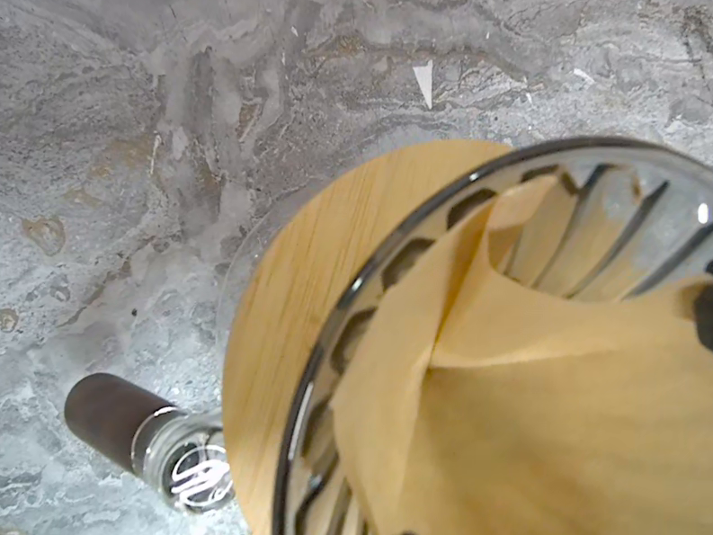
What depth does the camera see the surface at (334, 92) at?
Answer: 26.3 cm
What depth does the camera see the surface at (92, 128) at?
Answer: 24.3 cm
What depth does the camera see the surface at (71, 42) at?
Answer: 23.8 cm
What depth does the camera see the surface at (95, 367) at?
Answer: 25.2 cm
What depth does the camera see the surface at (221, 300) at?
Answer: 26.0 cm
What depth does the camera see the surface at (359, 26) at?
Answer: 26.3 cm
